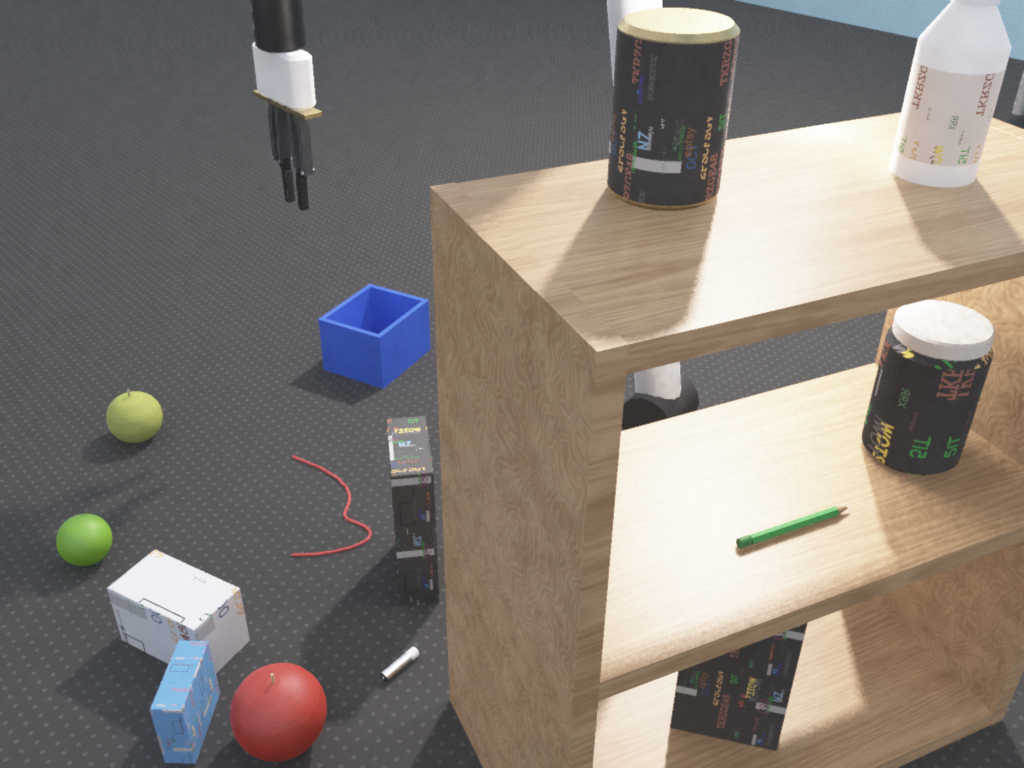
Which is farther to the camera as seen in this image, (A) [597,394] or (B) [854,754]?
(B) [854,754]

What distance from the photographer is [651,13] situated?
24.17 inches

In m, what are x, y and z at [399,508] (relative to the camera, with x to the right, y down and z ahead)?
(-0.111, 0.123, 0.973)

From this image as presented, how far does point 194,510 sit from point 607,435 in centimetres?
79.2

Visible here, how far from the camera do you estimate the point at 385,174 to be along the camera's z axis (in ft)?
6.843

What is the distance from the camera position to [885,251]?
585 millimetres

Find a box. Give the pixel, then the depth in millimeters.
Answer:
(413, 510), 977 millimeters

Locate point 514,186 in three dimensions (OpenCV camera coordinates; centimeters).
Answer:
(0.2, -13.3, 66.5)

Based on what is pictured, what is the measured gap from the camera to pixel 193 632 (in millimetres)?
920

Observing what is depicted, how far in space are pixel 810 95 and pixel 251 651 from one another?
2.156m

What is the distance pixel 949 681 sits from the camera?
0.946 metres

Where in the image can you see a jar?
(928, 387)

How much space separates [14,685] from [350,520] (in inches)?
14.88

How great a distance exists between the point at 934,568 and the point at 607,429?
360 millimetres

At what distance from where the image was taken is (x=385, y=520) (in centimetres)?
116.1

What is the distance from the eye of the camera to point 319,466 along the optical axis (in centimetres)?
124.1

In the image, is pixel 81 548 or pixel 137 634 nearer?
pixel 137 634

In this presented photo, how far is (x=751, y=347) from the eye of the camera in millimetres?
1501

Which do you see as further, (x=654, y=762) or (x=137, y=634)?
(x=137, y=634)
